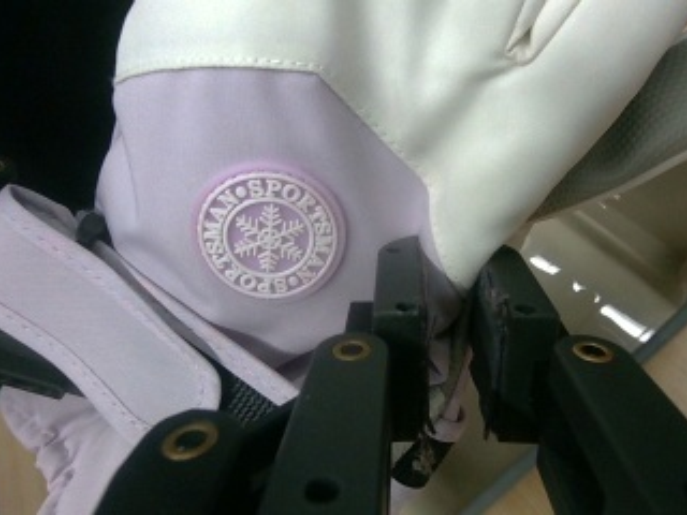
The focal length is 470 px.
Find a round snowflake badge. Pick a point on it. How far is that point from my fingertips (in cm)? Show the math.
Where the fingertips would meet: at (435, 284), depth ≈ 11.2 cm
Round snowflake badge: at (267, 219), depth ≈ 8.6 cm
Forward = object depth − fingertip depth = 8.6 − 11.2 = -2.6 cm
Right of the fingertips ≈ -3.3 cm
Down from the fingertips ≈ -1.3 cm
Straight-line distance = √(forward² + right² + down²) = √((-2.6)² + (-3.3)² + (-1.3)²) = 4.4 cm
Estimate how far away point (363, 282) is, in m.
0.096
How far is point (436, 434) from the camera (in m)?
0.099
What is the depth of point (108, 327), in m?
0.112
